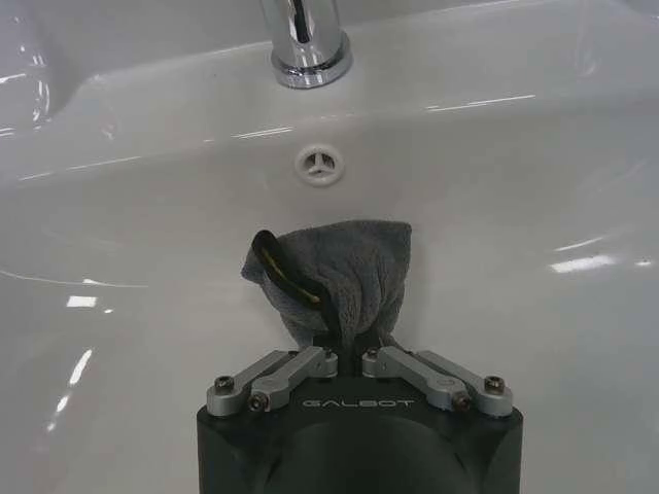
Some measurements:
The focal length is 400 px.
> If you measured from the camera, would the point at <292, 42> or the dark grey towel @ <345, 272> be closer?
The dark grey towel @ <345, 272>
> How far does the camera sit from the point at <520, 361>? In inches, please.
9.6 in
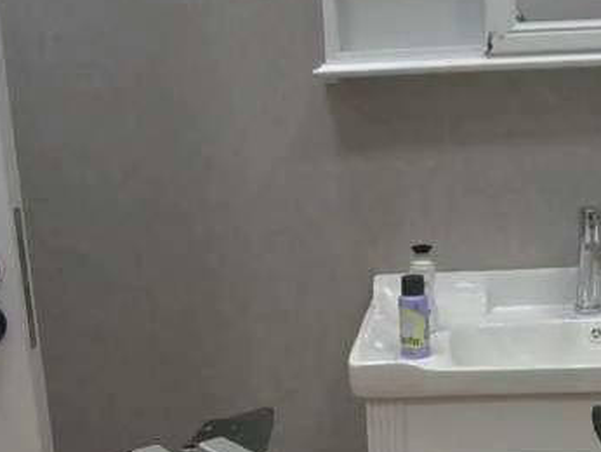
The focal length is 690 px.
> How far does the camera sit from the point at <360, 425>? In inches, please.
52.9 in
